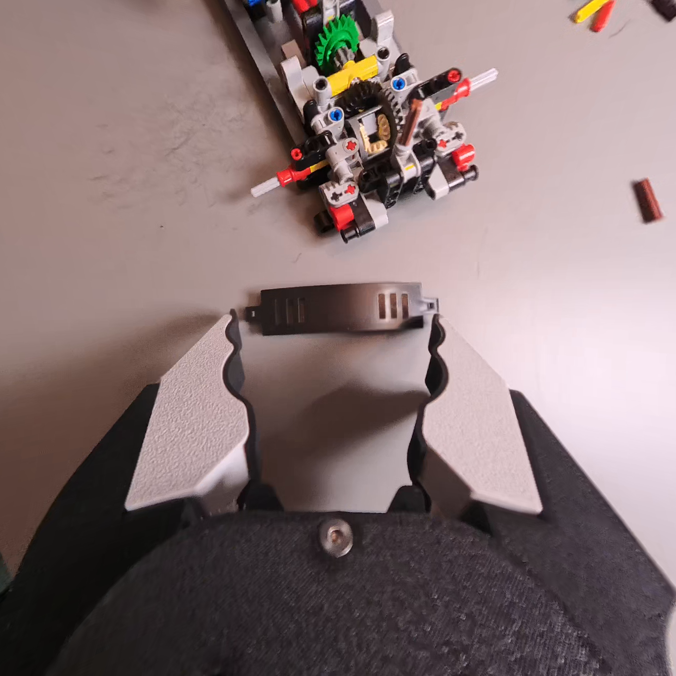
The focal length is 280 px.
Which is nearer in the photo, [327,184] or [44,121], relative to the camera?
[327,184]

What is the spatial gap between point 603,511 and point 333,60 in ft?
0.629

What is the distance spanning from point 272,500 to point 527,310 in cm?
15.9

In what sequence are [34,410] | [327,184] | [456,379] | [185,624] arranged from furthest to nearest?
1. [34,410]
2. [327,184]
3. [456,379]
4. [185,624]

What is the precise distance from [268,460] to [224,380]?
87 mm

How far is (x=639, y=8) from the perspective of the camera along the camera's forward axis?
0.156 m

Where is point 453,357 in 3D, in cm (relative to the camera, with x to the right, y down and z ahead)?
(4.0, 0.7, 10.0)

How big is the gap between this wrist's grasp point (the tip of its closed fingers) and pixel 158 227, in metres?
0.111

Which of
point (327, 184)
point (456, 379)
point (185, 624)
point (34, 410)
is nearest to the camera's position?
point (185, 624)

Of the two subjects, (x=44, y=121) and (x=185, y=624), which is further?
(x=44, y=121)

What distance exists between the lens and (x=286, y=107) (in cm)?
14.8

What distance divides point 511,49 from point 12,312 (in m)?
0.314

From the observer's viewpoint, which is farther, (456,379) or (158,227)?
(158,227)

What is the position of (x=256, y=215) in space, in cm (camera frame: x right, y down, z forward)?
(-4.5, -6.8, 15.8)

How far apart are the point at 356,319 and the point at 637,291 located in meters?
0.155

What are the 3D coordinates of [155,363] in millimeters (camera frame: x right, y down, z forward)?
(-102, 14, 158)

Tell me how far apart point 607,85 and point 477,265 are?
0.403ft

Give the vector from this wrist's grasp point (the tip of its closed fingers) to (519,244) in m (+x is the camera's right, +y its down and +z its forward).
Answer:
(0.100, -0.037, 0.003)

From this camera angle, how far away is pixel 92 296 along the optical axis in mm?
159

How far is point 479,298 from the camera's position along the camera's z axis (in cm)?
15.6

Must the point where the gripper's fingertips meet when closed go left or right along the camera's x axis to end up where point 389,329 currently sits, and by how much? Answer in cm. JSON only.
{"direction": "right", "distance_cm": 2.6}

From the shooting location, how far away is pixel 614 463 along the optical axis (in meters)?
0.153

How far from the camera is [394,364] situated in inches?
6.15

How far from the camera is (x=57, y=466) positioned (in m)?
0.157

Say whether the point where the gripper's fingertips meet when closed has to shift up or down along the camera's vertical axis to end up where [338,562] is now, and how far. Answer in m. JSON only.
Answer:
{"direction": "down", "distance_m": 0.051}

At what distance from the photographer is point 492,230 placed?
156 millimetres

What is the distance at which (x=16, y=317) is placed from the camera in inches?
6.25
